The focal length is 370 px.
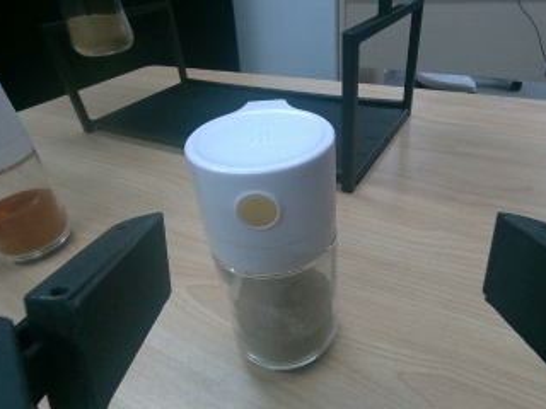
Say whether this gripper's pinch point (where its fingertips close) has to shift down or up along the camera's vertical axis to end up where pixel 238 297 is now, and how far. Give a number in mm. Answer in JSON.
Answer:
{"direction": "down", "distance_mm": 41}

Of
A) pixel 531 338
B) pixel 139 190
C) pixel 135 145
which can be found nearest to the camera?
pixel 531 338

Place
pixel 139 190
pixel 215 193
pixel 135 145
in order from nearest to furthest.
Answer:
pixel 215 193
pixel 139 190
pixel 135 145

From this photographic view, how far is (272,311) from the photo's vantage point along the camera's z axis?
18.8cm

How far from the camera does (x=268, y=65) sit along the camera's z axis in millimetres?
2009

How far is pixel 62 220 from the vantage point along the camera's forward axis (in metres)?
0.344

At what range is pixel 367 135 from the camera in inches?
18.16

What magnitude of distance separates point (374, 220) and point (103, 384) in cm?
29.9

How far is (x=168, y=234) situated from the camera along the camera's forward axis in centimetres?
35.5

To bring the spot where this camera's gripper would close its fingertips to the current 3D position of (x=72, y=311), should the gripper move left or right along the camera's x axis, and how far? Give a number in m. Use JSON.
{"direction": "left", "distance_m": 0.047}

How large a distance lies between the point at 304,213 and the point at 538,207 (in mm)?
296

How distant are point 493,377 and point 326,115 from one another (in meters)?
0.376

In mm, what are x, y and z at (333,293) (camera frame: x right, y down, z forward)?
(34, 50, 206)

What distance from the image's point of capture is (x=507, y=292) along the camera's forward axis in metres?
0.088

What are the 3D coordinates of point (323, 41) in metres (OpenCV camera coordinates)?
(0.245, -0.789, 1.783)

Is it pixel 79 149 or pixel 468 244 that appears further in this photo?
pixel 79 149

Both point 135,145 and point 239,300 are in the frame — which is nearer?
point 239,300

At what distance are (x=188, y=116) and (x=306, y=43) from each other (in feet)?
4.799

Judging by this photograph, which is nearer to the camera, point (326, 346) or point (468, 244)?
point (326, 346)

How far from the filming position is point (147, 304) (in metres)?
0.086

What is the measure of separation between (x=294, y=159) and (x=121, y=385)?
0.186 m

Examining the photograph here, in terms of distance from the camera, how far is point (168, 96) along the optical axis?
2.176 feet

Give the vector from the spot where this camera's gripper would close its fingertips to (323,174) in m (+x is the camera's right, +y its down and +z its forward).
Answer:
(0.005, -0.019, 0.039)

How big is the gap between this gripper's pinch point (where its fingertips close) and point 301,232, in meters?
0.047

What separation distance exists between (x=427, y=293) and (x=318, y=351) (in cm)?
9.8

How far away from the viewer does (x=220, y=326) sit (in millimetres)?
261

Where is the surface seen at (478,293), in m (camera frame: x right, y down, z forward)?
(0.148, 0.064, 0.257)
